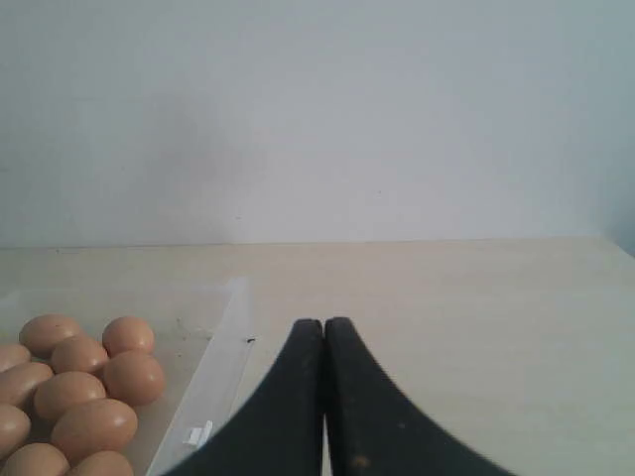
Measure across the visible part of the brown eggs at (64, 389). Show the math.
Real size ≈ 3.0 cm
Opposite edges: (57, 374), (73, 407)
Size in pixels = √((73 - 57)² + (407 - 374)²) = 37 px
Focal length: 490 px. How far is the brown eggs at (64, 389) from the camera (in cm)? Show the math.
Depth = focal length · real size / size in pixels = 490 · 3.0 / 37 = 39.7 cm
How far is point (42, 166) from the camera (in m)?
0.696
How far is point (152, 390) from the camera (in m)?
0.410
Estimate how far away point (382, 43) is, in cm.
62.5
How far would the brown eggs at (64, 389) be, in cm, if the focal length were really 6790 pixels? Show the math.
Depth = focal length · real size / size in pixels = 6790 · 3.0 / 37 = 550.5 cm
